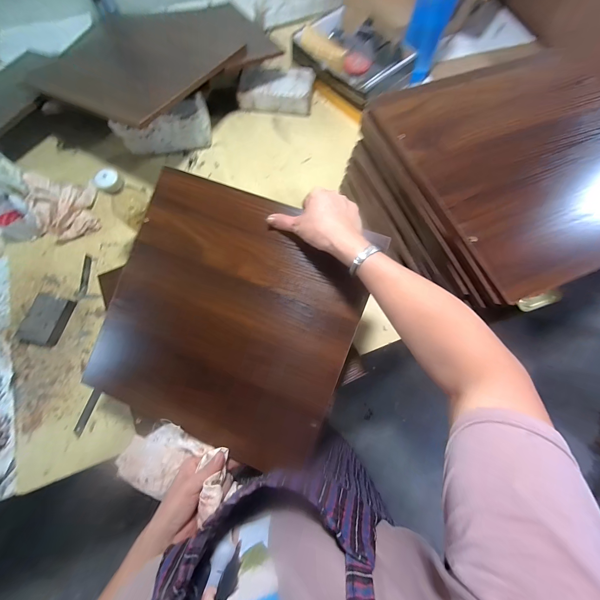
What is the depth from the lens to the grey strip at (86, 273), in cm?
59.5
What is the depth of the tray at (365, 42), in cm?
74.4
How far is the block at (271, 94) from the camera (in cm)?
74.0
